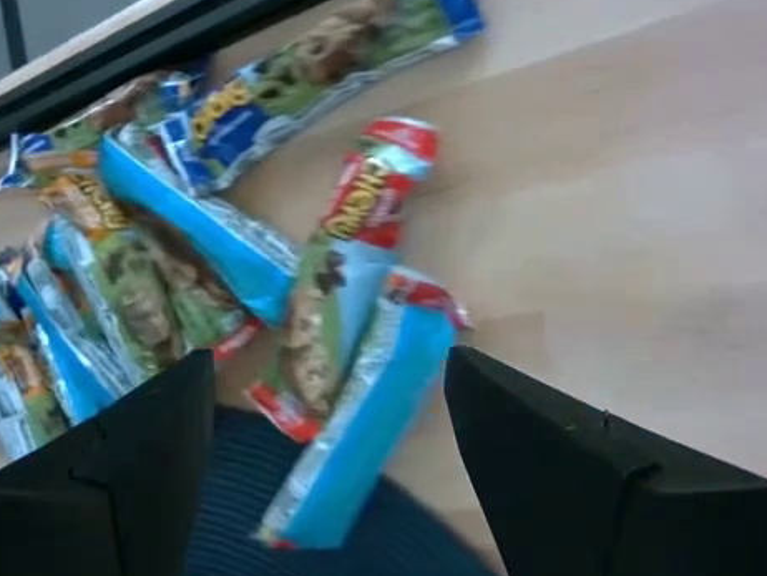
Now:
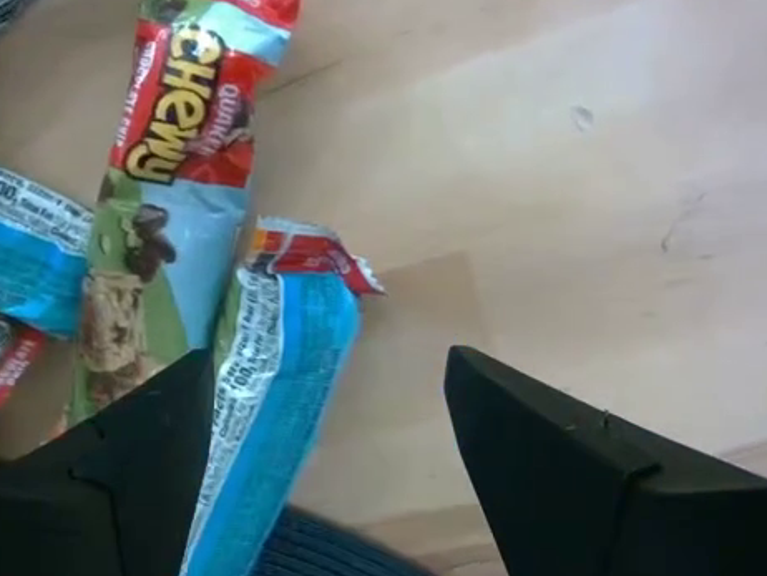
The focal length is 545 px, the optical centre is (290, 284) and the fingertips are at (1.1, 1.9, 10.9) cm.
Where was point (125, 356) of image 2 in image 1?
[305, 338]
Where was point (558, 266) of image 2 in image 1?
[610, 331]
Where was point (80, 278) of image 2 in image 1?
[288, 288]
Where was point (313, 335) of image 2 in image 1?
[419, 345]
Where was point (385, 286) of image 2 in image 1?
[477, 324]
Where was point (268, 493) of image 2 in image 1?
[372, 449]
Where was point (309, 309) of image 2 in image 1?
[418, 327]
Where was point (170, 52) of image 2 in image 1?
[360, 169]
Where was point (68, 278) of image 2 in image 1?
[282, 288]
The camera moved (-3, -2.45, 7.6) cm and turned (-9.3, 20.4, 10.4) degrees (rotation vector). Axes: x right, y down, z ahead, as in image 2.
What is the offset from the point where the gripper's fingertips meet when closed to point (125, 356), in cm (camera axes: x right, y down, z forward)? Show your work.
In image 1: (305, 338)
Lens distortion: small
Corrected for the turn = (305, 338) rotated by (9.3, -20.4, -10.4) degrees = (107, 264)
Disparity in y = 264 - 356 = -92 px
Pixels from centre = 264 - 284 = -20 px
Depth = (focal length · move down - pixels from centre · move ahead) / disparity = (545 · (-2.45) - (-20) · 7.6) / (-92) = (-1335.25 - (-152)) / (-92) = -1183.25 / (-92) = 12.9 cm
Right of the camera = (x - centre x) · depth / focal length = (125 - 290) · 12.9 / 545 = -3.9 cm
Down from the camera = (y - centre y) · depth / focal length = (356 - 284) · 12.9 / 545 = 1.7 cm
From the fingertips = (right, down, depth) - fingertips = (-3.9, 1.7, 12.9) - (1.1, 1.9, 10.9) = (-5.0, -0.2, 2.0) cm
Is that point where the fingertips would close? no
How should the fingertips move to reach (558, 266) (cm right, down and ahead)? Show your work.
In image 1: (610, 331)
Lens distortion: small
Corrected for the turn = (610, 331) rotated by (9.3, -20.4, -10.4) degrees = (383, 206)
Disparity in x = 383 - 558 = -175 px
Pixels from centre = 383 - 290 = 93 px
Depth = (focal length · move right - pixels from centre · move ahead) / disparity = (545 · (-3) - 93 · 7.6) / (-175) = (-1635 - 706.8) / (-175) = -2341.8 / (-175) = 13.4 cm
Right of the camera = (x - centre x) · depth / focal length = (558 - 290) · 13.4 / 545 = 6.6 cm
Down from the camera = (y - centre y) · depth / focal length = (266 - 284) · 13.4 / 545 = -0.4 cm
From the fingertips = (right, down, depth) - fingertips = (6.6, -0.4, 13.4) - (1.1, 1.9, 10.9) = (5.5, -2.3, 2.5) cm
Is that point where the fingertips would close? no
